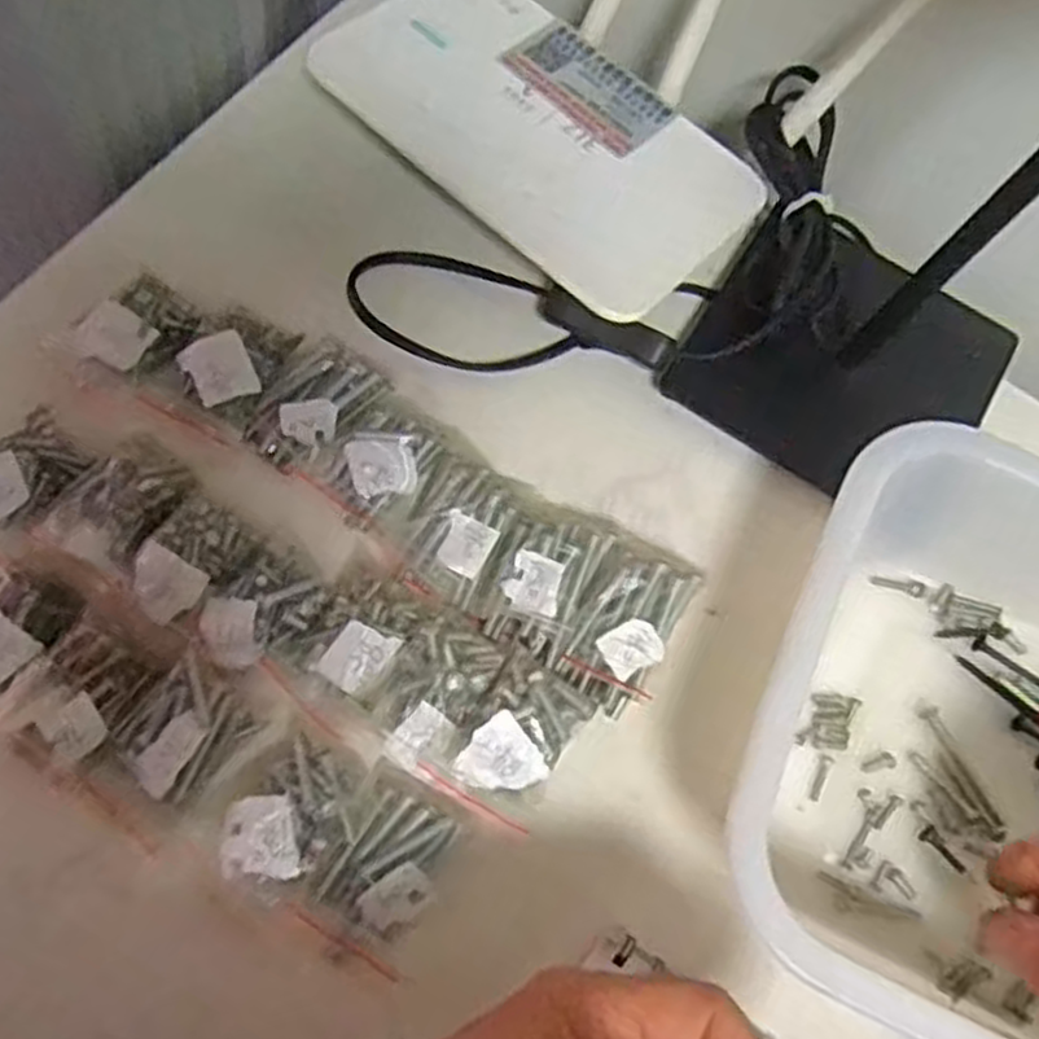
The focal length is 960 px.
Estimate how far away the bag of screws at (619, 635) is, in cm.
38.5
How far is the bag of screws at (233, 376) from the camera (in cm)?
40.1
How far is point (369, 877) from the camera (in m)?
0.341
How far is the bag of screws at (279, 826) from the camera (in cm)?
34.3
